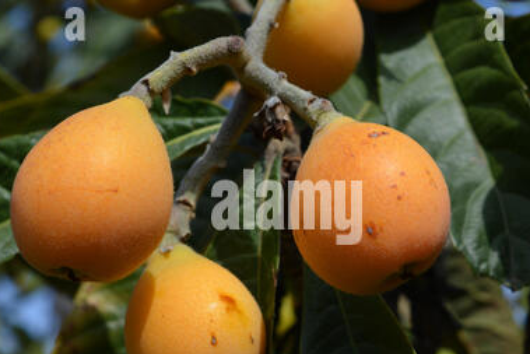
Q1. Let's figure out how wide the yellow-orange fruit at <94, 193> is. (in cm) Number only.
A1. 3.6

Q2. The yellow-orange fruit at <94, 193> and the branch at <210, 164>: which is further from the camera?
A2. branch

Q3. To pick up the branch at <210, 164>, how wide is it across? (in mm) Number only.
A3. 6

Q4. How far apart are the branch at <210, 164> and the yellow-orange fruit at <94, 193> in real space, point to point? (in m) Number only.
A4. 0.057

